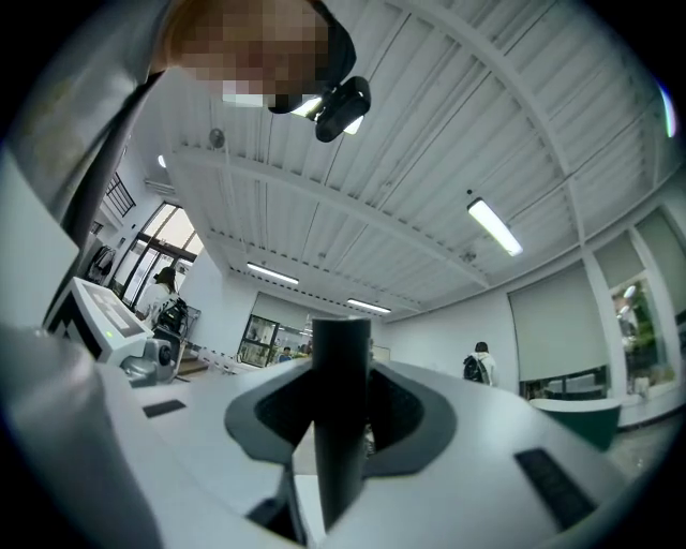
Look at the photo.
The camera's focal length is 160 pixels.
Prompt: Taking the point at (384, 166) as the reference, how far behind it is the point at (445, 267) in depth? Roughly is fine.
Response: 4 feet

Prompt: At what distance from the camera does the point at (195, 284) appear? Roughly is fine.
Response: 13 feet

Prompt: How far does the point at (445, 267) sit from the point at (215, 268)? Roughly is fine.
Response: 20 feet

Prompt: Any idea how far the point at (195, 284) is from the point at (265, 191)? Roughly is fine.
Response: 14 feet

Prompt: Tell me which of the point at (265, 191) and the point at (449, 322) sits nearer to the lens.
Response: the point at (265, 191)

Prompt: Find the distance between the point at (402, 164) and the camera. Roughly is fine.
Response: 5 feet

